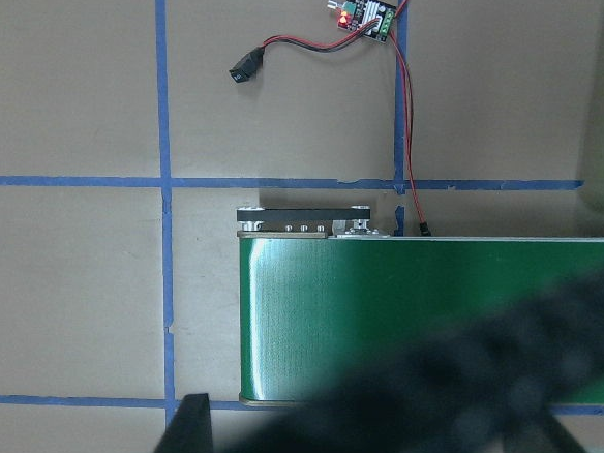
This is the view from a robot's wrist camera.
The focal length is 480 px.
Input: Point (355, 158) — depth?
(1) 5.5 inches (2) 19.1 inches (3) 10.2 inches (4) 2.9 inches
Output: (2)
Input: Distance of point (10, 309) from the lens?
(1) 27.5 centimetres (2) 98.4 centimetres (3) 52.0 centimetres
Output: (3)
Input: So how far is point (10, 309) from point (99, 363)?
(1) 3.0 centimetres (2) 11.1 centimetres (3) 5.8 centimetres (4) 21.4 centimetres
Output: (2)
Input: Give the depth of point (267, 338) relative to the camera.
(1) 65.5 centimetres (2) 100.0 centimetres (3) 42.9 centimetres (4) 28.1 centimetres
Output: (3)
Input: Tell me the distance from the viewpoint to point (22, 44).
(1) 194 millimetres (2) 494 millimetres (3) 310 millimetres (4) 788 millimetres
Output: (2)
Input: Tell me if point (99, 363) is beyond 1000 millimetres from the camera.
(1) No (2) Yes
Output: (1)
